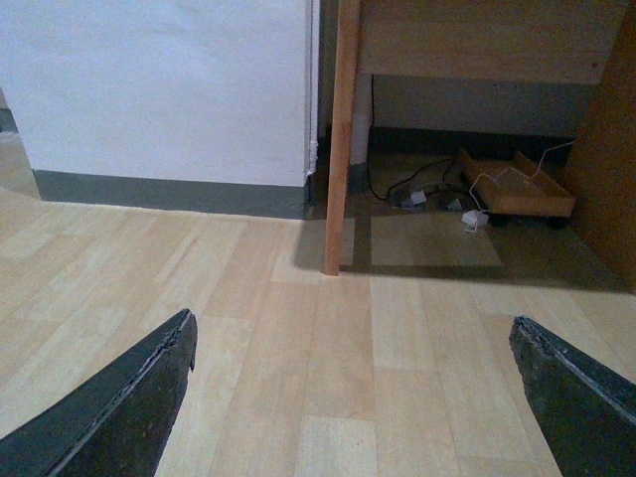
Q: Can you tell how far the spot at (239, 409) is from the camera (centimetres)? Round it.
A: About 66 centimetres.
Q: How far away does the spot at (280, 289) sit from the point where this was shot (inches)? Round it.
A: 37 inches from the camera.
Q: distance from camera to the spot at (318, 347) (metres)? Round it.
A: Maybe 0.79 metres.
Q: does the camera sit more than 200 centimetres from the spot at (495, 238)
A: Nope.
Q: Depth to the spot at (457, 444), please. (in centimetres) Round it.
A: About 61 centimetres from the camera.
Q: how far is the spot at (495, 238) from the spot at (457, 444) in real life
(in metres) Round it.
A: About 0.72 metres, straight-line.
